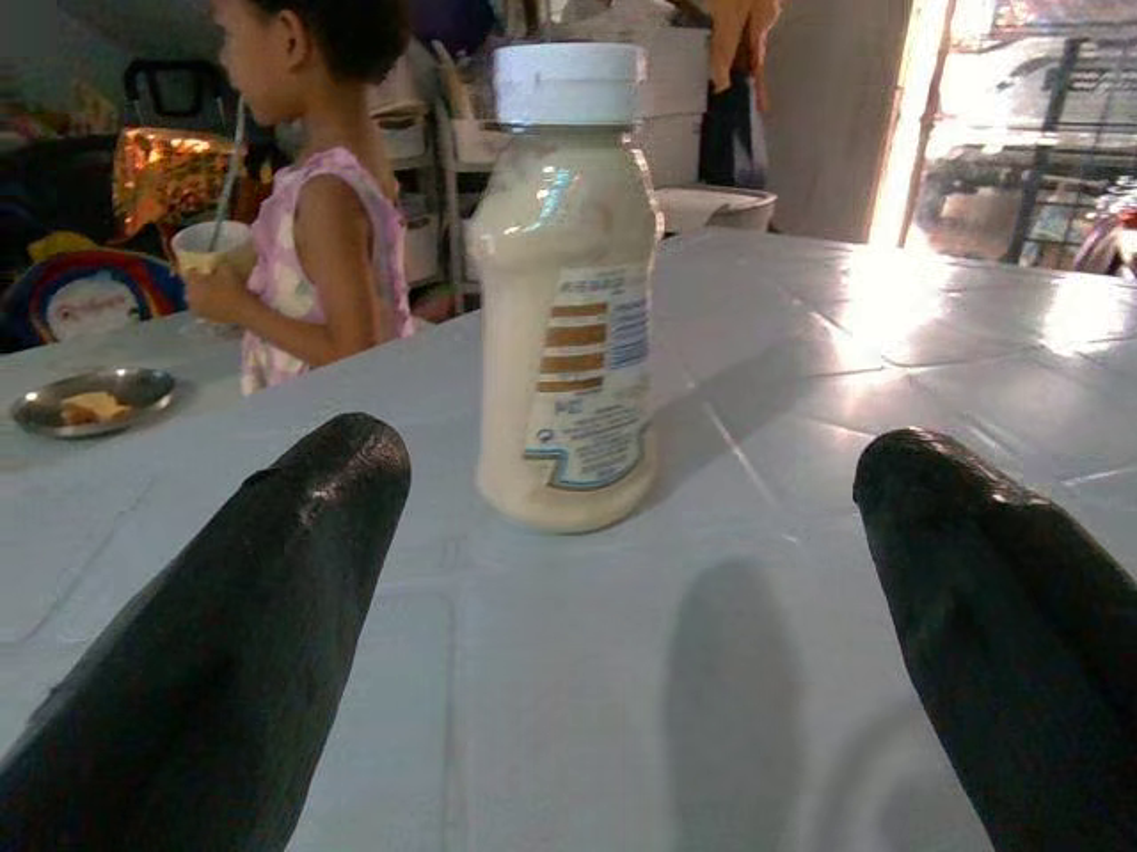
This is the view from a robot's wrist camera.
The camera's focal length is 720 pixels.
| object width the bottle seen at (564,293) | 5 centimeters. |
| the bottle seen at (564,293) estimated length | 14 centimeters. |
